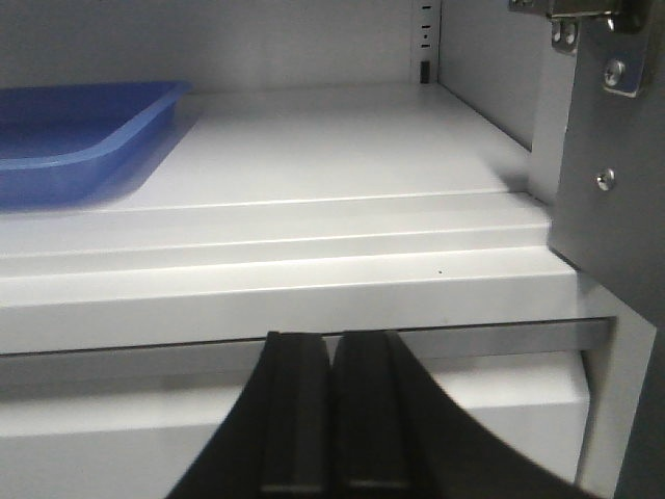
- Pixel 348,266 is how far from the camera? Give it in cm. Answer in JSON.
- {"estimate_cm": 22.6}
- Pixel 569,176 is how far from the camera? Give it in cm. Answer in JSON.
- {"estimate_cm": 21.5}
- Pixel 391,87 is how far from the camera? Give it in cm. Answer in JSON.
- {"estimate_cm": 58.4}
